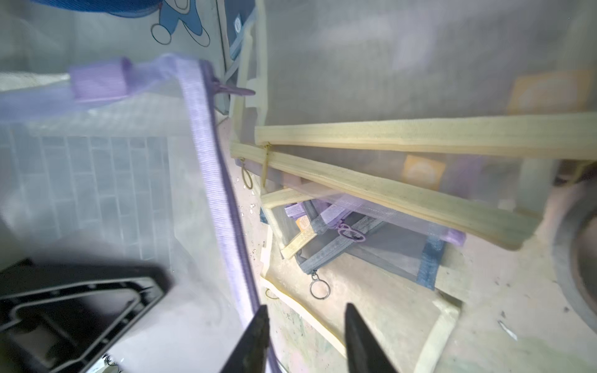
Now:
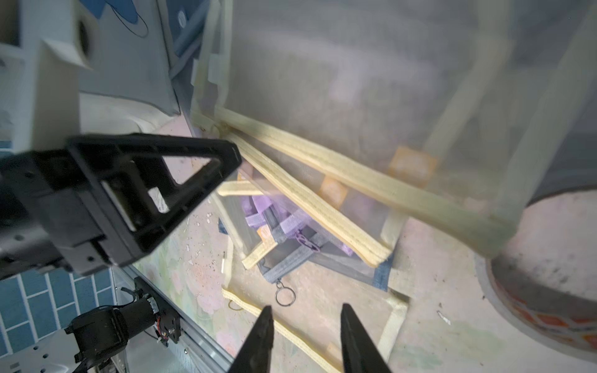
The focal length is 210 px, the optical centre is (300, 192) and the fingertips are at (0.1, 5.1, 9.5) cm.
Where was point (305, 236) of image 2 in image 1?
[348, 224]
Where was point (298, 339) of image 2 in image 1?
[331, 336]
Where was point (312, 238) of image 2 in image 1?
[355, 225]
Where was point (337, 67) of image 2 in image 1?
[395, 36]
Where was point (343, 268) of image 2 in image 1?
[384, 263]
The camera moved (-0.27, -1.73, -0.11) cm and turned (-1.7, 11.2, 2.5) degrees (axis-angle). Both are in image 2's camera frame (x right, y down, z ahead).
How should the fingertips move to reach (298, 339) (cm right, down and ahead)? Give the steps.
In image 1: (331, 336)
Lens distortion: small
With the camera's turn undone = (331, 336) rotated by (1.7, -11.2, -2.5) degrees = (295, 325)
Parallax in y = 325 - 339 = -14 px
Pixels from centre = 325 - 192 = 133 px
Depth = (focal length * move down - pixels from centre * move ahead) / parallax = (210 * (-1.73) - 133 * (-0.11)) / (-14) = (-363.3 - (-14.63)) / (-14) = -348.67 / (-14) = 24.9 cm
Right of the camera ~ -0.4 cm
Down from the camera ~ 16.3 cm
From the fingertips = (right, down, depth) - fingertips = (-0.4, 16.3, 24.9) - (0.1, 5.1, 9.5) = (-0.5, 11.2, 15.4) cm
Between the fingers? no
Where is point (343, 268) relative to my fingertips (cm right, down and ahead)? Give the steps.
In image 1: (384, 263)
Lens distortion: small
With the camera's turn undone = (384, 263) rotated by (1.7, -11.2, -2.5) degrees = (341, 250)
Parallax in y = 250 - 268 = -18 px
Pixels from centre = 250 - 192 = 58 px
Depth = (focal length * move down - pixels from centre * move ahead) / parallax = (210 * (-1.73) - 58 * (-0.11)) / (-18) = (-363.3 - (-6.38)) / (-18) = -356.92 / (-18) = 19.8 cm
Right of the camera ~ 4.0 cm
Down from the camera ~ 6.7 cm
From the fingertips = (right, down, depth) - fingertips = (4.0, 6.7, 19.8) - (0.1, 5.1, 9.5) = (3.9, 1.6, 10.3) cm
Between the fingers? no
